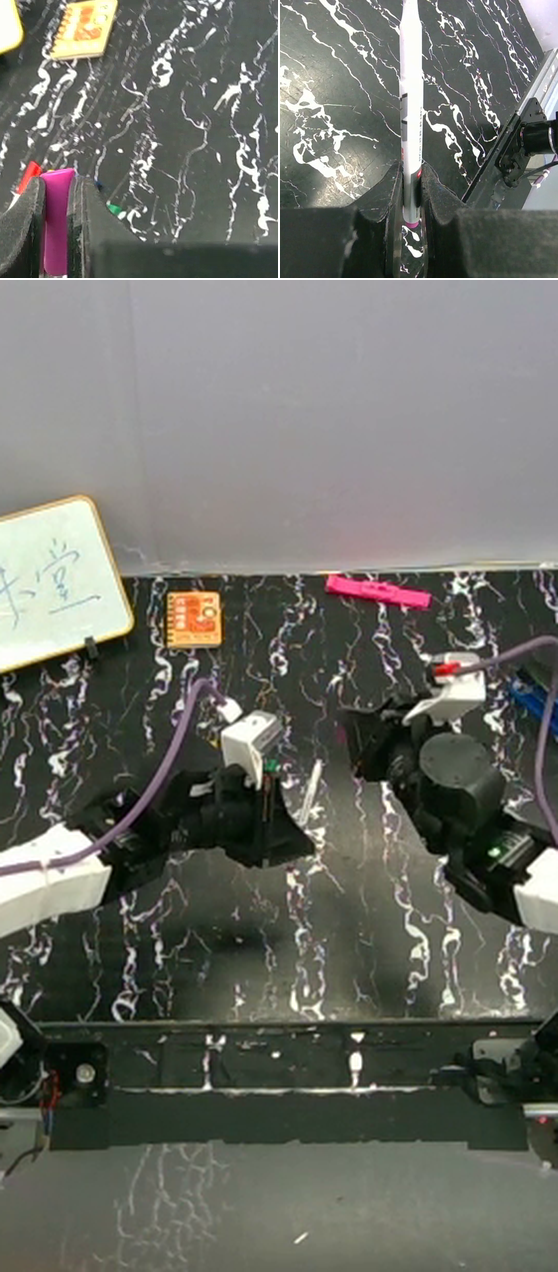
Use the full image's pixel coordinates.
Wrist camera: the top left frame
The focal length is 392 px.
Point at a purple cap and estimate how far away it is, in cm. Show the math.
Position in the image: (56, 236)
Edge pixels: (58, 170), (58, 275)
Span in pixels = 275 - 170 = 105 px
Actual span ≈ 3.8 cm
Depth = focal length * actual span / span in pixels = 392 * 3.8 / 105 = 14.2 cm
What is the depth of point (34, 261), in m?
0.094
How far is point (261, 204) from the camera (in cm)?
32.9
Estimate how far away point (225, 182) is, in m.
0.353
